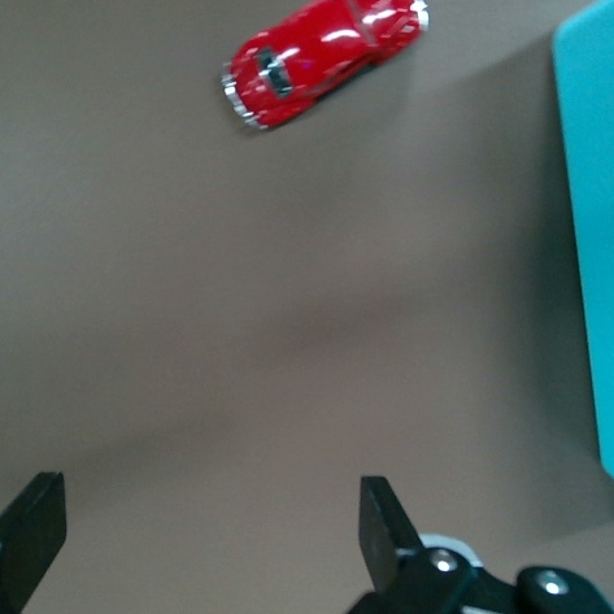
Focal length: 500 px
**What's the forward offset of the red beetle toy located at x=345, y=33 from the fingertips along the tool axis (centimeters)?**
11.1 cm

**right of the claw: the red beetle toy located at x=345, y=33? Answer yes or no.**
yes

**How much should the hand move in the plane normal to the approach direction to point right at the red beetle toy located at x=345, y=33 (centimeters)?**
6.1 cm to the right / 18.6 cm up

